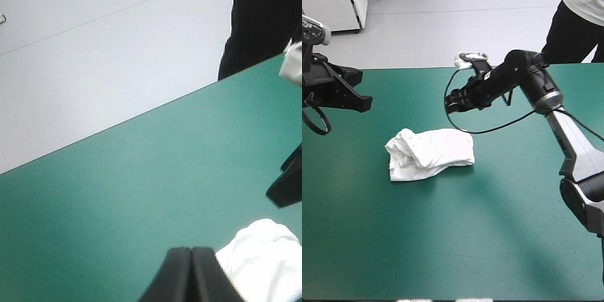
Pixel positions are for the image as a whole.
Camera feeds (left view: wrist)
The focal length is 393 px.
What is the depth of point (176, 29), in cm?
200.9
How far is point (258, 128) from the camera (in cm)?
68.0
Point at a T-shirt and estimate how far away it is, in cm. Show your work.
Pixel: (273, 268)
Edges: (236, 234), (297, 299)
Size in the image = sqrt((297 - 236)^2 + (299 - 234)^2) = 89 px
Actual size ≈ 11.3 cm
Distance from the camera = focal length * actual size / size in the image = 393 * 11.3 / 89 = 49.9 cm
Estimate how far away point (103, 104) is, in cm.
174.4
